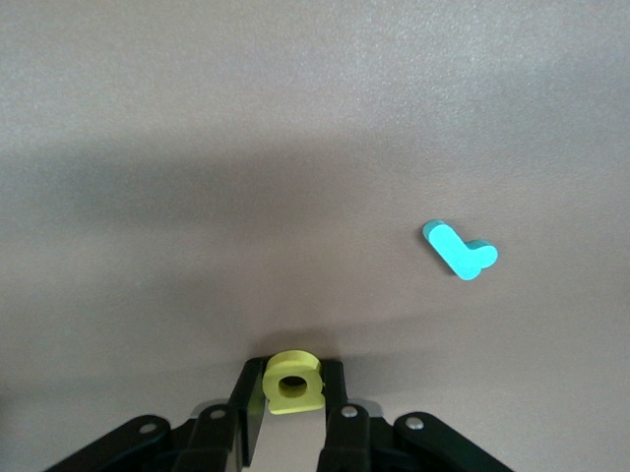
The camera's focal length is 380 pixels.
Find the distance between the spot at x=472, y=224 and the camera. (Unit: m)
The depth is 0.142 m.
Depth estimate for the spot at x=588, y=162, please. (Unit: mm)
Somewhere near 136 mm.
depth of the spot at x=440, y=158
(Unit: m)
The camera is 0.134 m from the spot at x=440, y=158.
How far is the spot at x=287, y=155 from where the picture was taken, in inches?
Somewhere near 5.2 in.
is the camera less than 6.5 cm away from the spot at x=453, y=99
no
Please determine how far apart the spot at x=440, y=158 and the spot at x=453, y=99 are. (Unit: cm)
2.0 cm or so.
